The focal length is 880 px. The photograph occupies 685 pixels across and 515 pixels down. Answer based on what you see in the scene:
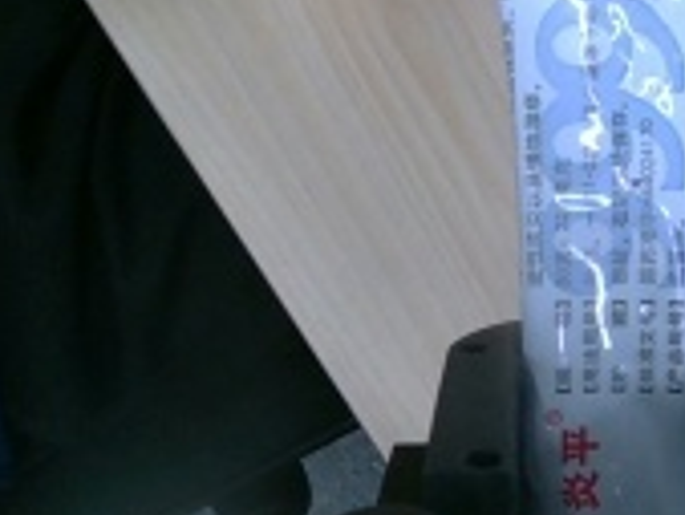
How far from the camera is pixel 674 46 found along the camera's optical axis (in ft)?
0.270

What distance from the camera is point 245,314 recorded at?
1.158 feet

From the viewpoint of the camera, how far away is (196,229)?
1.129ft

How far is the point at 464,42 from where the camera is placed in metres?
0.242

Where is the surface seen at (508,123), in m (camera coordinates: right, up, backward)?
(0.046, 0.037, -0.241)

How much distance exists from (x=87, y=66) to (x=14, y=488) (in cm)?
18.8

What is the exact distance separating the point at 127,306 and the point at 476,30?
0.576 feet

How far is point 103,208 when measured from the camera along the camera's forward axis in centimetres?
34.3

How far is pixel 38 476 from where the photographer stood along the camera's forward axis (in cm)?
40.4

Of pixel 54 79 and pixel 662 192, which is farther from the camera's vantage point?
pixel 54 79

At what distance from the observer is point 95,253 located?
1.130ft

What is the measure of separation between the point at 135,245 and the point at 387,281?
12.3 centimetres

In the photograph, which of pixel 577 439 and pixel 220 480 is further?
pixel 220 480

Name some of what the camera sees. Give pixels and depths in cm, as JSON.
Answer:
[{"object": "ointment tube", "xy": [605, 164], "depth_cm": 8.5}]

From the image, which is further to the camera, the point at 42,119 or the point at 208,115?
the point at 42,119

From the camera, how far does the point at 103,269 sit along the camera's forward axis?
0.345m

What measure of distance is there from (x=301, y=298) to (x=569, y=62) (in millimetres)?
187

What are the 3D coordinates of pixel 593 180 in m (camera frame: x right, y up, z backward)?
(0.025, 0.008, -0.086)
